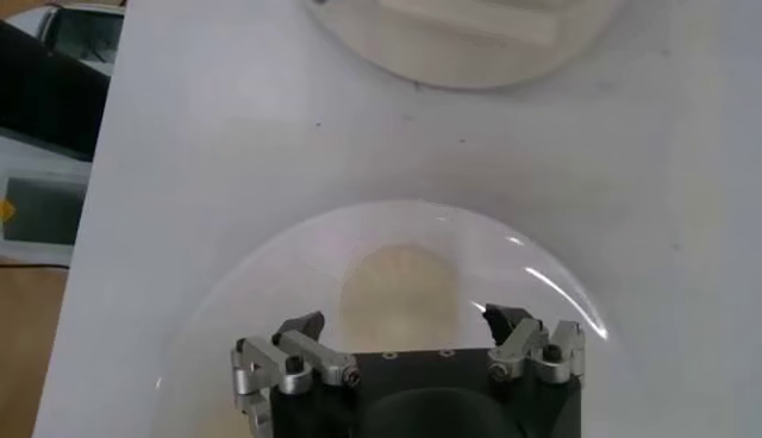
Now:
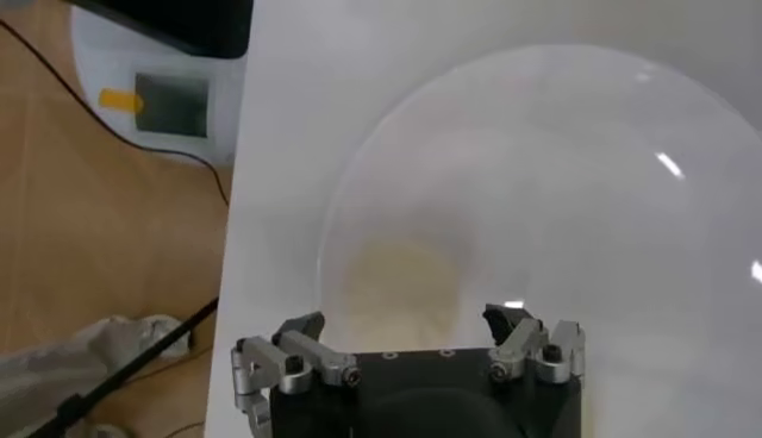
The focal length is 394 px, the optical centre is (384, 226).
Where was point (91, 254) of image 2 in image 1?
out of view
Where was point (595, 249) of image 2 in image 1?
hidden
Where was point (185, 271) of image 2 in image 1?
hidden
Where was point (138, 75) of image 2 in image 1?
[11, 181]
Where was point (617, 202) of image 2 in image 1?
[464, 343]
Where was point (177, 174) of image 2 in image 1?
[59, 280]
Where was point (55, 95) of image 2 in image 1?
out of view
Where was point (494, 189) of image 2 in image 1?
[342, 338]
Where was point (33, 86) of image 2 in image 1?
out of view
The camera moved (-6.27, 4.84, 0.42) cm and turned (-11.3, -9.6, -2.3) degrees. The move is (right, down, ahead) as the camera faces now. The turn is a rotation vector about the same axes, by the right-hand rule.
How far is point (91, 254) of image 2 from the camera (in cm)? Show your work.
Match in image 1: out of view, so can't triangulate
Depth by eye ≈ 114.5 cm
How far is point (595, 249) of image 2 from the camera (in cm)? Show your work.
Match in image 1: hidden, so can't triangulate
Depth by eye ≈ 27.9 cm
